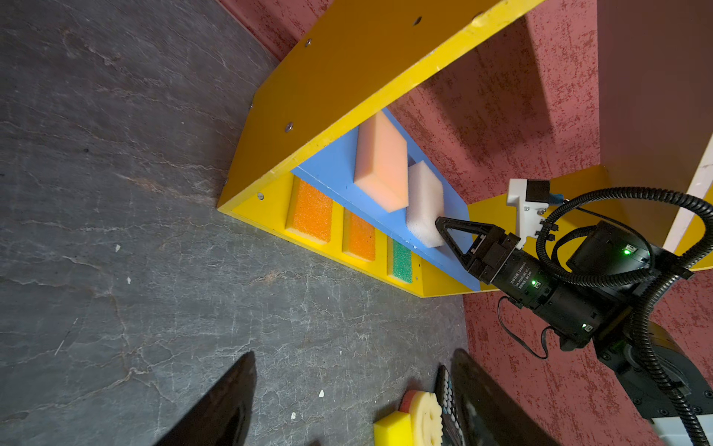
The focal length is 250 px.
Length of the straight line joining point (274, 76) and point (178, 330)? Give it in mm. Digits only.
310
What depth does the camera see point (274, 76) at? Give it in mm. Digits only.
345
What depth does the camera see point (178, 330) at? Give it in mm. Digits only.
245
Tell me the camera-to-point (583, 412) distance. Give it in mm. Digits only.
618
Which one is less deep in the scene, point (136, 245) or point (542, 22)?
point (136, 245)
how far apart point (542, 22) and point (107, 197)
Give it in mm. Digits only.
608
